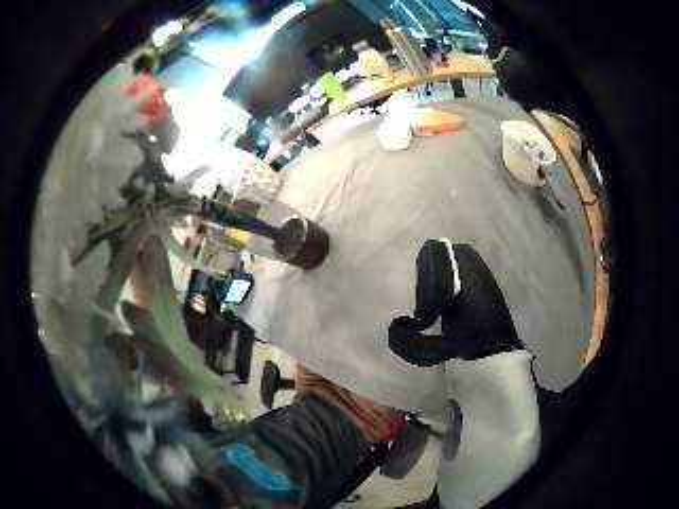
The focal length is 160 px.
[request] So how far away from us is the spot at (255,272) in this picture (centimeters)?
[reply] 65.7 centimeters
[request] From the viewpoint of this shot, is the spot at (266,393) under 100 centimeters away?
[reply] yep
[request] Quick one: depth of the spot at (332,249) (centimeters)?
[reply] 40.7 centimeters
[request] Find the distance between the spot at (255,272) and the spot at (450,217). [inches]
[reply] 26.8 inches
